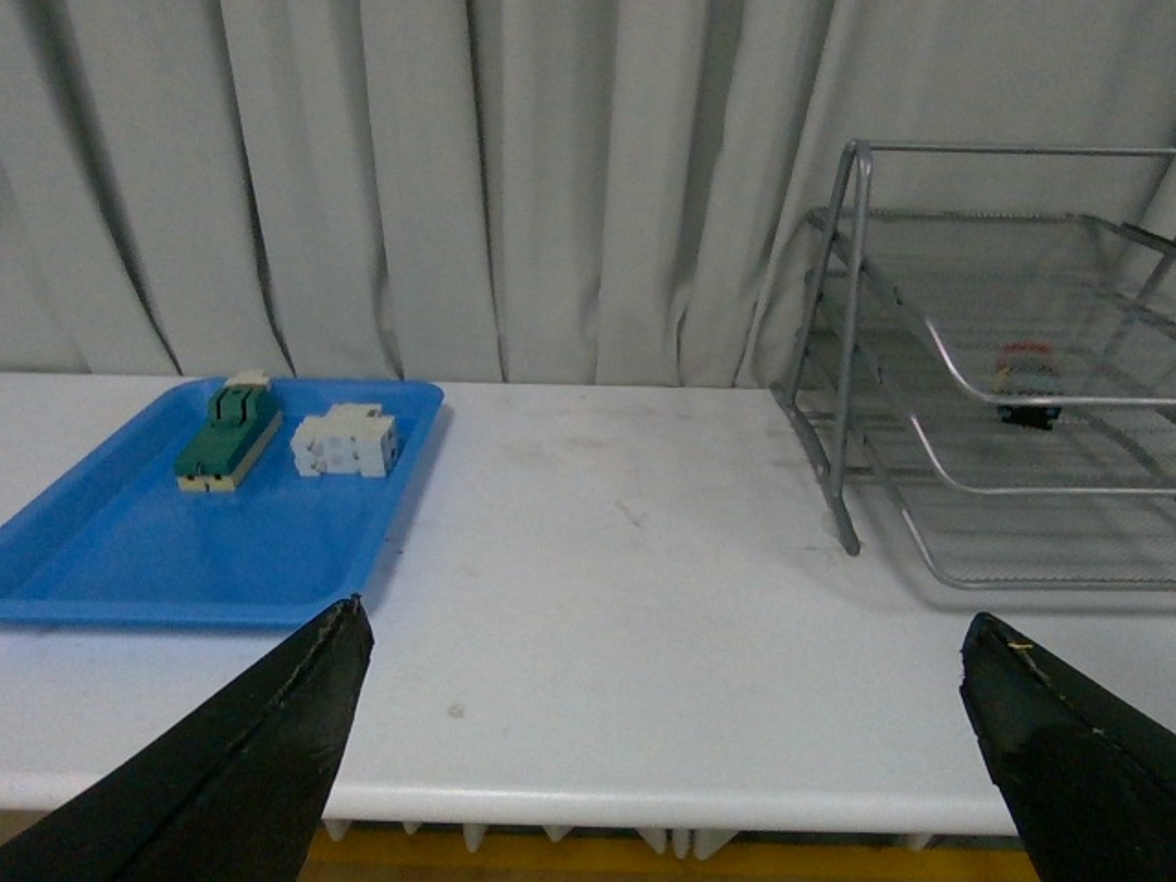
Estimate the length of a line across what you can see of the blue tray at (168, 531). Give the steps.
Physical size ≈ 25.7 cm
Edges: (36, 501), (398, 505)
Apparent size = sqrt((398 - 36)^2 + (505 - 501)^2) = 362 px
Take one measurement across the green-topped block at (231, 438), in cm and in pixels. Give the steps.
Physical size ≈ 5.4 cm
Edges: (206, 423), (259, 456)
Apparent size = sqrt((259 - 206)^2 + (456 - 423)^2) = 62 px
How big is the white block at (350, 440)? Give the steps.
Physical size ≈ 8.3 cm
Edges: (293, 439), (397, 441)
Apparent size = sqrt((397 - 293)^2 + (441 - 439)^2) = 104 px
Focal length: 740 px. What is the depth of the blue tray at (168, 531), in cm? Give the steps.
Distance = focal length * physical size / apparent size = 740 * 25.7 / 362 = 52.5 cm
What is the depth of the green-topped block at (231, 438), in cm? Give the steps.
Distance = focal length * physical size / apparent size = 740 * 5.4 / 62 = 64.5 cm
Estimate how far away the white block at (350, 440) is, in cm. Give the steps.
Distance = focal length * physical size / apparent size = 740 * 8.3 / 104 = 59.1 cm
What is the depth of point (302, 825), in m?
0.084
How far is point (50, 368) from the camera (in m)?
0.756
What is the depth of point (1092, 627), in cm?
47.4
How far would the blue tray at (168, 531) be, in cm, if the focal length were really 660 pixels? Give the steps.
Distance = focal length * physical size / apparent size = 660 * 25.7 / 362 = 46.9 cm
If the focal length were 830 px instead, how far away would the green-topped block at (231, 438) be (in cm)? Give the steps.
Distance = focal length * physical size / apparent size = 830 * 5.4 / 62 = 72.3 cm
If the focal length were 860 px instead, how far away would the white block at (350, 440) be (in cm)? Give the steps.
Distance = focal length * physical size / apparent size = 860 * 8.3 / 104 = 68.6 cm
